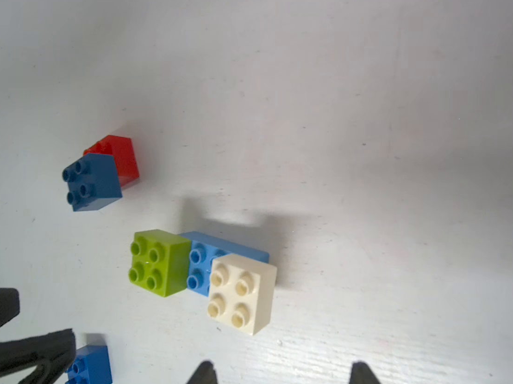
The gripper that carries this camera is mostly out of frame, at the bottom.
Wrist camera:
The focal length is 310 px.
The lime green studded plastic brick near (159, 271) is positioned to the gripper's left.
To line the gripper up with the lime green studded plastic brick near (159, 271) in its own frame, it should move 0.07 meters left and 0.03 meters down.
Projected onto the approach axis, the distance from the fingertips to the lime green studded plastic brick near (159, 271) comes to 0.09 meters.
